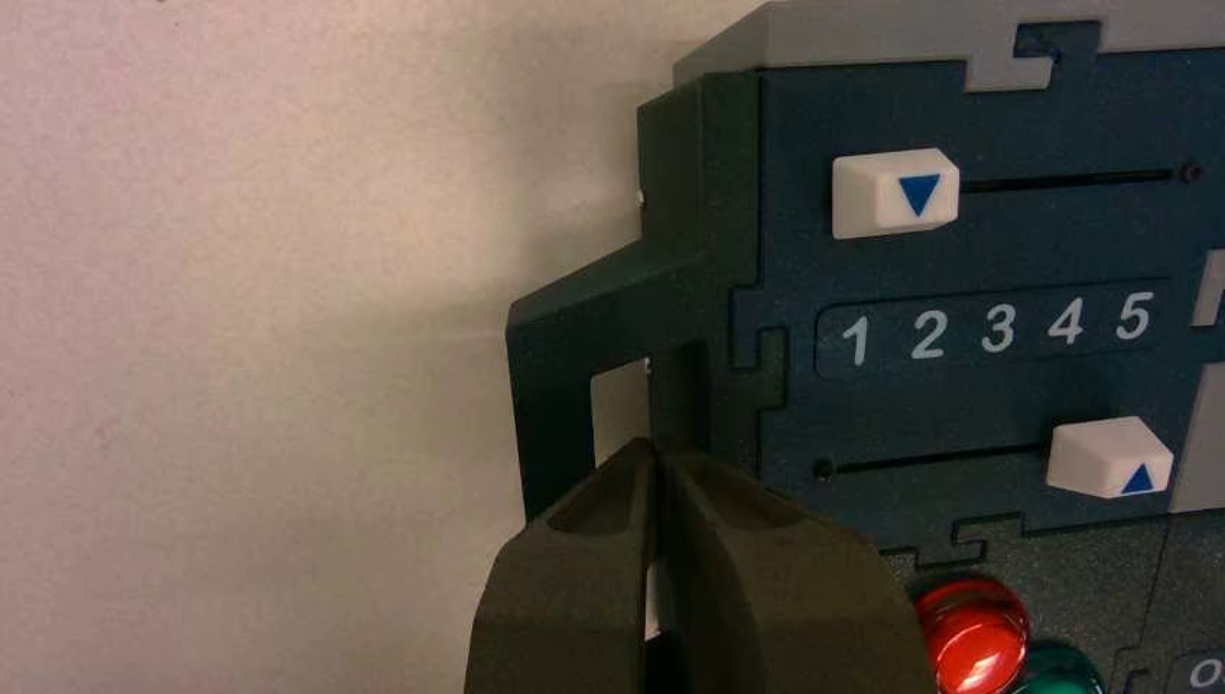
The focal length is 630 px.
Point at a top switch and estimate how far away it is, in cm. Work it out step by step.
Pixel: (894, 187)
Edge pixels: (891, 152), (899, 234)
Size in pixels = sqrt((899 - 891)^2 + (234 - 152)^2) = 82 px
Actual size ≈ 1.4 cm
Depth = focal length * actual size / size in pixels = 630 * 1.4 / 82 = 10.8 cm
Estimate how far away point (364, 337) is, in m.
0.172
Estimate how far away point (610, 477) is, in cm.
11.1
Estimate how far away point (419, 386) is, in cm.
17.7
